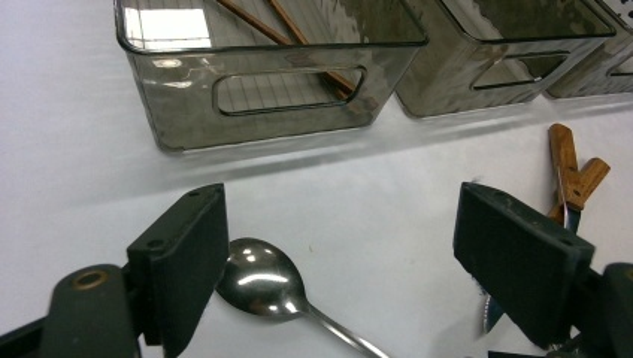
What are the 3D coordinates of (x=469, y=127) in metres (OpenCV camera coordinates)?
(0.128, -0.044, 0.270)

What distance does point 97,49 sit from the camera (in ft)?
0.714

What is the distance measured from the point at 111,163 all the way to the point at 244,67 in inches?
3.81

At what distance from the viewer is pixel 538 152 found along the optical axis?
0.903ft

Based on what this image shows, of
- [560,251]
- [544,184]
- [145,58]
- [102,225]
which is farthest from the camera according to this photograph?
[544,184]

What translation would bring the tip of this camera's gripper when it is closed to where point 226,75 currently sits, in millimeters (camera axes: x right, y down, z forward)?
(-52, -56, 38)

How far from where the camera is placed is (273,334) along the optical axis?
158 millimetres

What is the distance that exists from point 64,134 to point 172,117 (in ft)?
0.235

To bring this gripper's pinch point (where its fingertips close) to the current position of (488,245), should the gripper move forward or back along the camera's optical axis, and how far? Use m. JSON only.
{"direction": "back", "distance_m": 0.027}

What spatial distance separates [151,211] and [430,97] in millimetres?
199

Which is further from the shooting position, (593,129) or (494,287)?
(593,129)

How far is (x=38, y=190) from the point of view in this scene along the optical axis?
16.4 centimetres

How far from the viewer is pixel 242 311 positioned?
16.0cm

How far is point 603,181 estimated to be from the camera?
0.911 ft

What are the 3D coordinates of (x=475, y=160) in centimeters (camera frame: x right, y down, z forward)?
(12.4, -1.5, 25.2)

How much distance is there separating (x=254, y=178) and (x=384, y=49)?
104 mm

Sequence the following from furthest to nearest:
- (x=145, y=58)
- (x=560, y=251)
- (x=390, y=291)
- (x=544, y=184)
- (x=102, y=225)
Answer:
(x=544, y=184) > (x=390, y=291) > (x=102, y=225) > (x=145, y=58) > (x=560, y=251)

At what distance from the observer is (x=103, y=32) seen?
22.7 centimetres

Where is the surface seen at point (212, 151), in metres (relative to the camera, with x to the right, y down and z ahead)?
(-0.064, -0.017, 0.200)

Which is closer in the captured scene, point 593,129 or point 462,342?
point 462,342

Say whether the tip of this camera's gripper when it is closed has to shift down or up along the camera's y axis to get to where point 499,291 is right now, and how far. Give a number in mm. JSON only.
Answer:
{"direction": "down", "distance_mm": 22}

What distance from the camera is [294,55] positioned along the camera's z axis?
15.4cm

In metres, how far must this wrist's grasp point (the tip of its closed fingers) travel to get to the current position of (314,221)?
0.083

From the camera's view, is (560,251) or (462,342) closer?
(560,251)

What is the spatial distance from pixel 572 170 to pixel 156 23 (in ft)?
1.102

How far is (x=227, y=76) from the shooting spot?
0.503 feet

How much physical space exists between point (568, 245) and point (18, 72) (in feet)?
0.909
